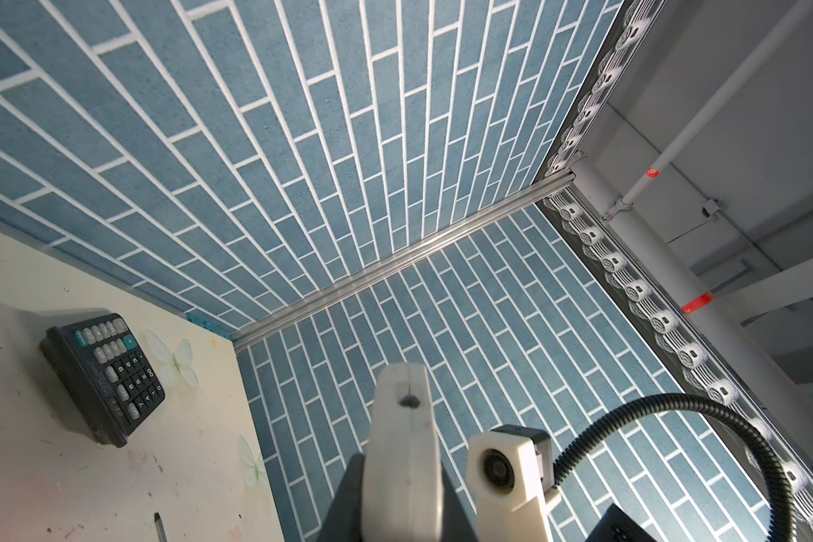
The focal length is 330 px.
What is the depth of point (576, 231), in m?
0.834
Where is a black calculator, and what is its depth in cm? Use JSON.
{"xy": [92, 351], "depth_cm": 33.9}
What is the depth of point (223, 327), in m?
0.739
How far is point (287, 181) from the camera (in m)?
0.482
